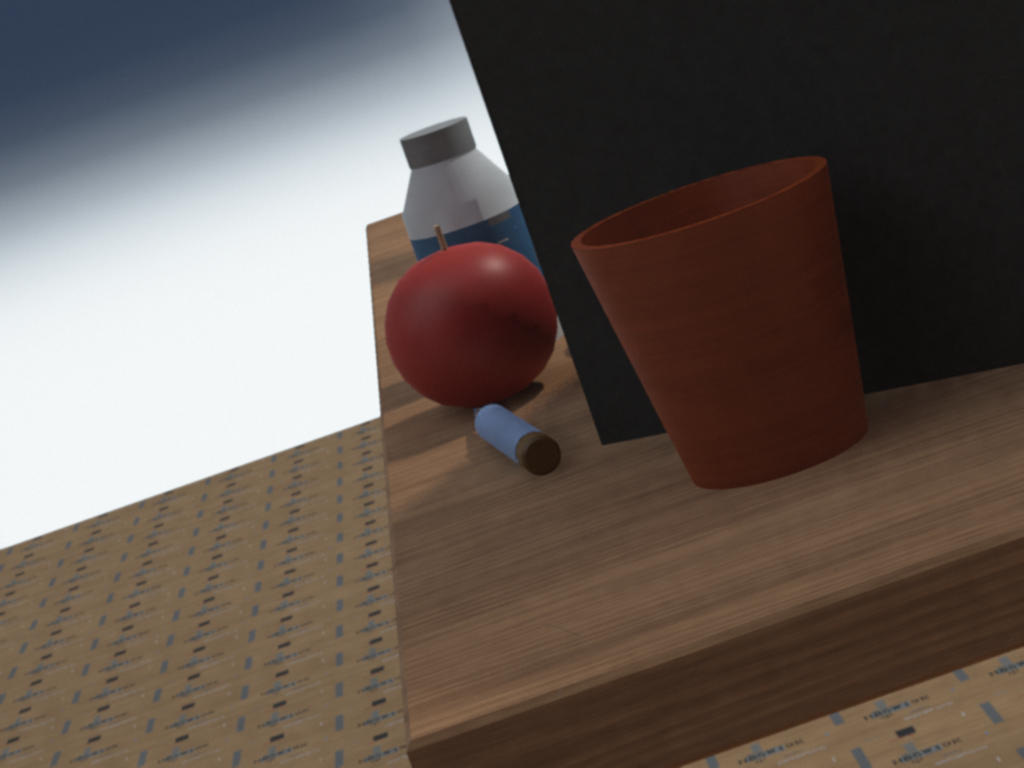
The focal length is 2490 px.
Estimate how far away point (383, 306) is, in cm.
130.2
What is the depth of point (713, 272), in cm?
71.2
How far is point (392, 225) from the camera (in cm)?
161.4
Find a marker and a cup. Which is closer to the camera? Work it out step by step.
Marker: at (517, 439), depth: about 84.2 cm
Cup: at (737, 319), depth: about 71.7 cm
Depths: 71.7 < 84.2
Answer: cup
